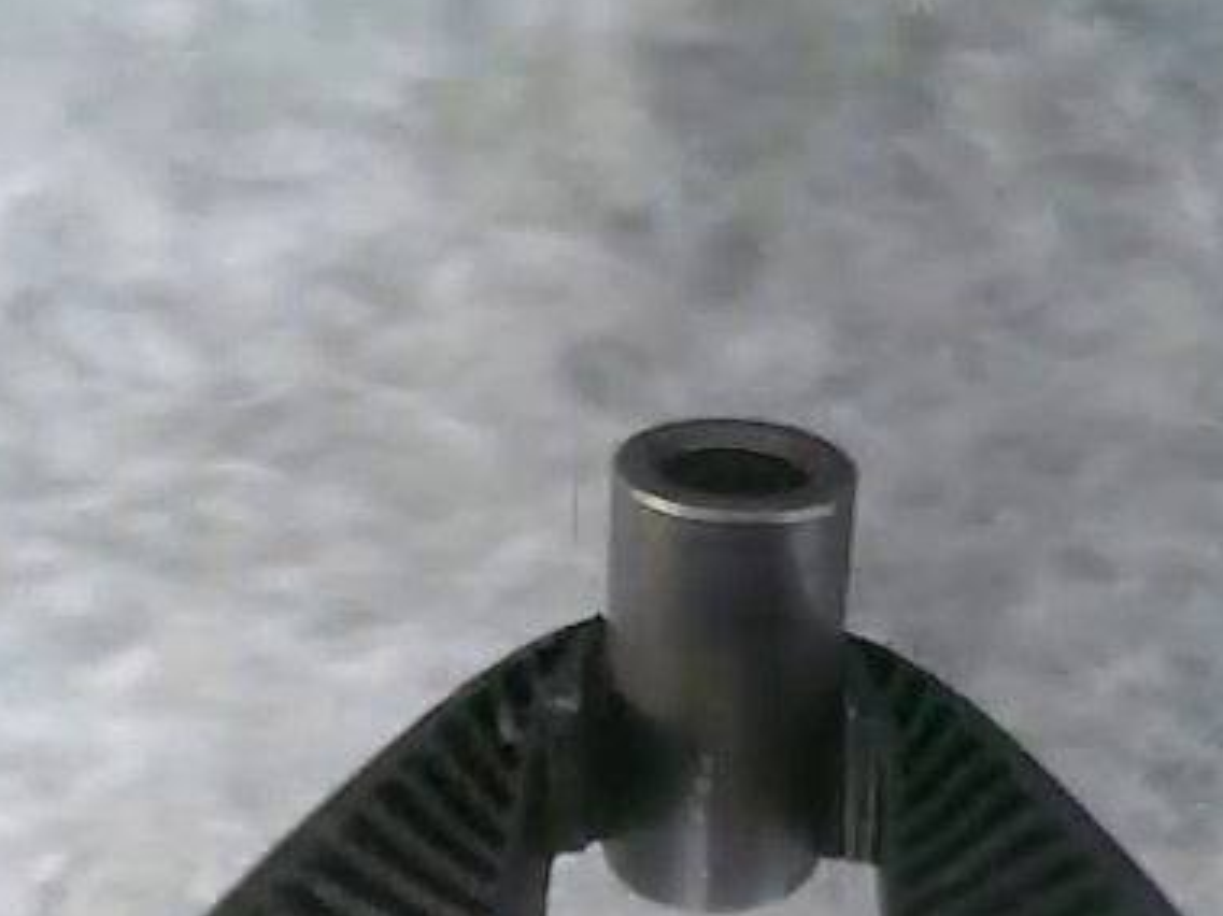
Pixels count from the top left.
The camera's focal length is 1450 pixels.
- width (the dark sleeve): 18 mm
- est. length of the dark sleeve: 39 mm
